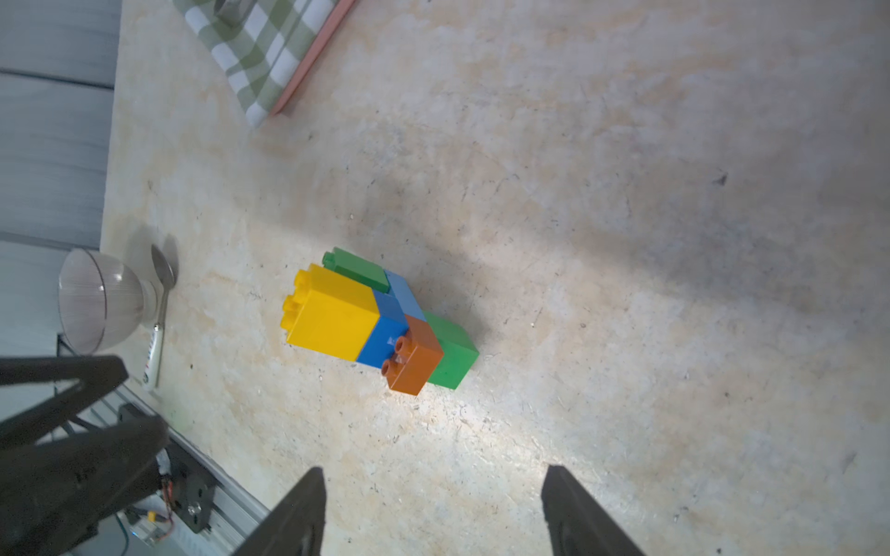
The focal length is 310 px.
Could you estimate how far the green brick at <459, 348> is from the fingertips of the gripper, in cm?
10.9 cm

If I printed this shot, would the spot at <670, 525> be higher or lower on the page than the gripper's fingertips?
lower

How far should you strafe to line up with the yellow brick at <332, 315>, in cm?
left by 5.6 cm

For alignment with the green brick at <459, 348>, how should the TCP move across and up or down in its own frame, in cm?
right by 1.1 cm, down by 3.1 cm

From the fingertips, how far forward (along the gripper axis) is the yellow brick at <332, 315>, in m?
0.074 m

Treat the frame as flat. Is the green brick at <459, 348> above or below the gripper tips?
above

